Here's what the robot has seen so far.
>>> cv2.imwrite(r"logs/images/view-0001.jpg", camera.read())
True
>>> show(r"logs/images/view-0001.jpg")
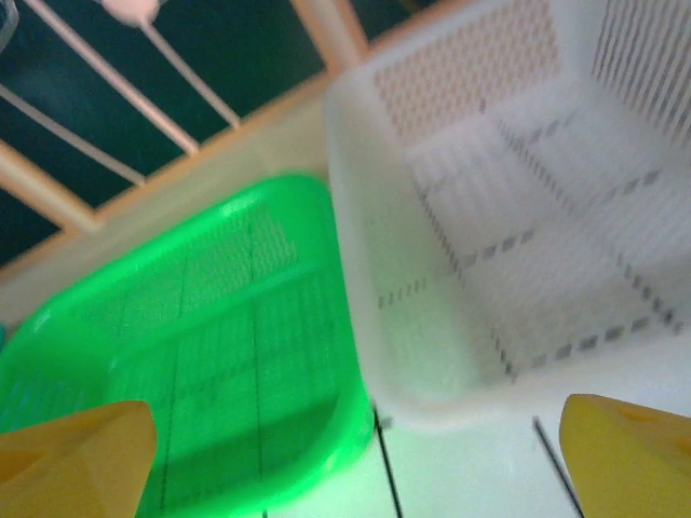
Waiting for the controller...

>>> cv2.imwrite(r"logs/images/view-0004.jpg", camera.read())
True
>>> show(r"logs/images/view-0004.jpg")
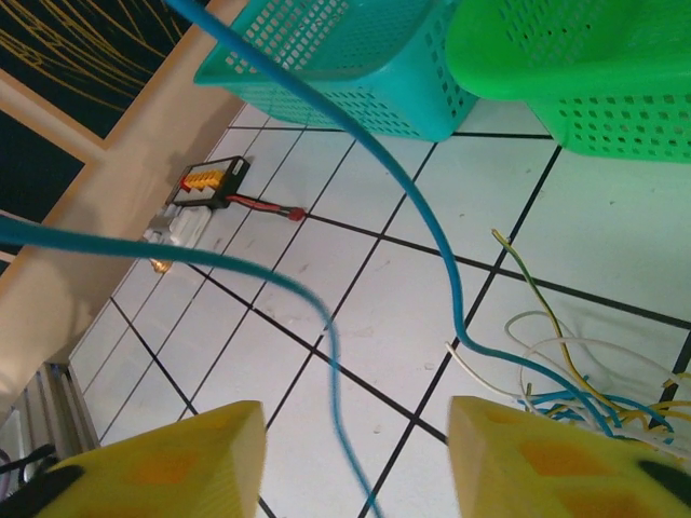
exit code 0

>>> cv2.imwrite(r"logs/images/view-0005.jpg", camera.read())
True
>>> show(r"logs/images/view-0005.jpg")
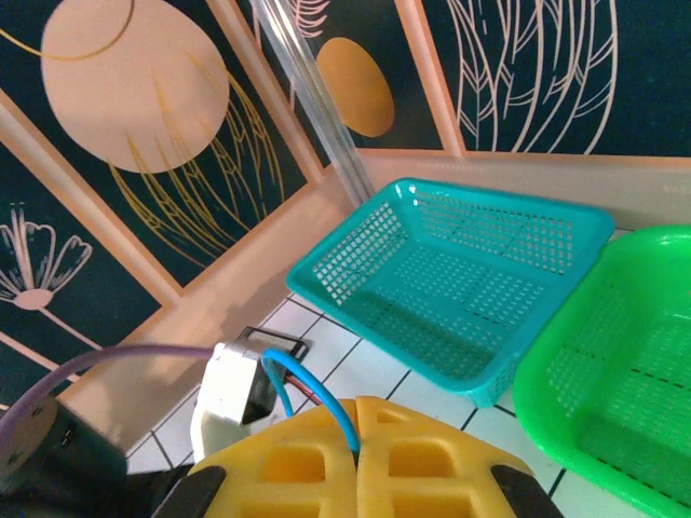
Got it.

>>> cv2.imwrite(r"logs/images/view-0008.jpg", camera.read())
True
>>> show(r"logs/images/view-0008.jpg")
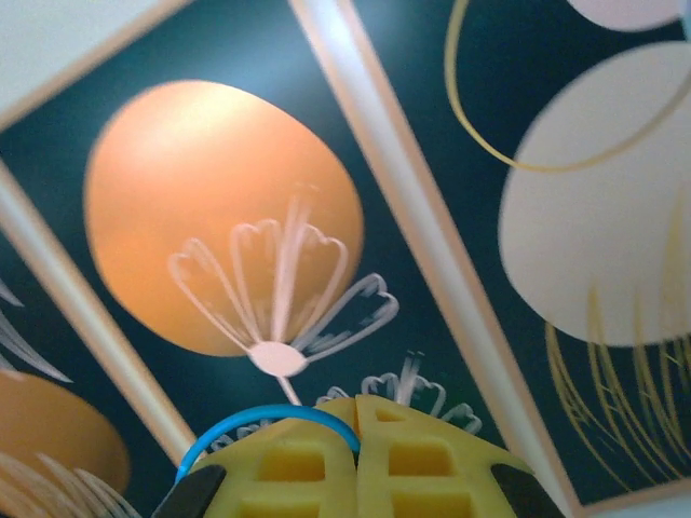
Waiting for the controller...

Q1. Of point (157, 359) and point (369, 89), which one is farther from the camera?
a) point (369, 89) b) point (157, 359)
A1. b

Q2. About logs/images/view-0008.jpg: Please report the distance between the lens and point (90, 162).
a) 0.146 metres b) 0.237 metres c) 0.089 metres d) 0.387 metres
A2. d

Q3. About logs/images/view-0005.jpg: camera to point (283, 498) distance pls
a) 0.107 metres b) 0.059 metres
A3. b

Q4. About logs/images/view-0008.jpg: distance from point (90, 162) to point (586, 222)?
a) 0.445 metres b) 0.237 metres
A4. a

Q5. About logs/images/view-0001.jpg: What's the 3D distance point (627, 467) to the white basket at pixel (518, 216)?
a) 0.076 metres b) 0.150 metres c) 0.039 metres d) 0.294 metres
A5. d

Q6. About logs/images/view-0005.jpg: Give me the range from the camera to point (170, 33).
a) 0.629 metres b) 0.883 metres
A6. a

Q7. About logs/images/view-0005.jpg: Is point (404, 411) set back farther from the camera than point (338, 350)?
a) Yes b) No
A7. b

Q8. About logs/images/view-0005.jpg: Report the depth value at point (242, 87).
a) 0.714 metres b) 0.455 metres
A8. a

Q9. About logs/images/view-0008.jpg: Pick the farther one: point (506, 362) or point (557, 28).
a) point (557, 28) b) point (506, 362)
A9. b

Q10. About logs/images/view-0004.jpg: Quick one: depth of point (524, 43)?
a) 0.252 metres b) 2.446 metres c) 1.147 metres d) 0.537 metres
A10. a

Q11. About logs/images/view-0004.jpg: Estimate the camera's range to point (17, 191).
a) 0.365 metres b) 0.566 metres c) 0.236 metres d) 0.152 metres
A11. b

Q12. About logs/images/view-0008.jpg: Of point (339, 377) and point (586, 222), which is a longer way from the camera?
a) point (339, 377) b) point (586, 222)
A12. a

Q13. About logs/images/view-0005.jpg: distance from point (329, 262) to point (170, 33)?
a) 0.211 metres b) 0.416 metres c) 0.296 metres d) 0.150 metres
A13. b

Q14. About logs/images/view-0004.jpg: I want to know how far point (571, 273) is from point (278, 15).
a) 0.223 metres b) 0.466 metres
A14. b

